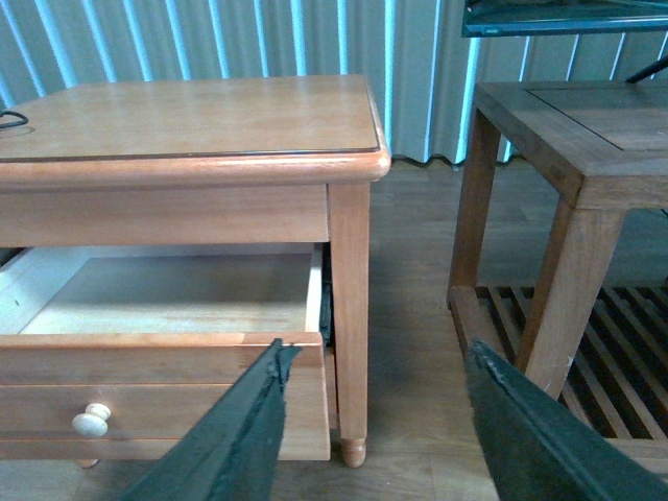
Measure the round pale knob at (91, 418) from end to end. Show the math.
Actual span ≈ 2.4 cm
Edge pixels: (91, 404), (91, 436)
Span in pixels = 436 − 404 = 32 px
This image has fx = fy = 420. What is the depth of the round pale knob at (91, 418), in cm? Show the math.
Depth = focal length × actual span / span in pixels = 420 × 2.4 / 32 = 31.5 cm
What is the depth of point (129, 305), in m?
0.496
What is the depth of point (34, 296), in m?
0.483
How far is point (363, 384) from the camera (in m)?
0.505
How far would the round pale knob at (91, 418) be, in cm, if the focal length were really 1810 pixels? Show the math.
Depth = focal length × actual span / span in pixels = 1810 × 2.4 / 32 = 135.8 cm
